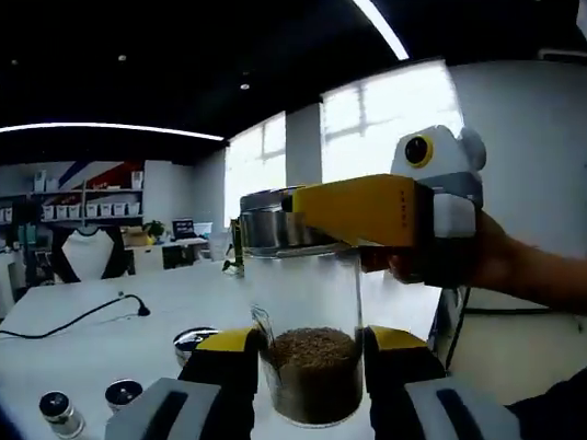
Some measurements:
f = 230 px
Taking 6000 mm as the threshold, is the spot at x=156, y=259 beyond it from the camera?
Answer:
No
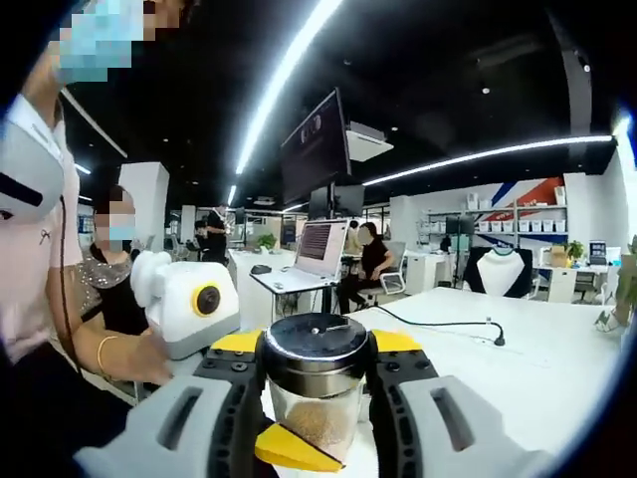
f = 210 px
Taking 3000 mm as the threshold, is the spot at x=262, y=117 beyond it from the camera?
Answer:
No
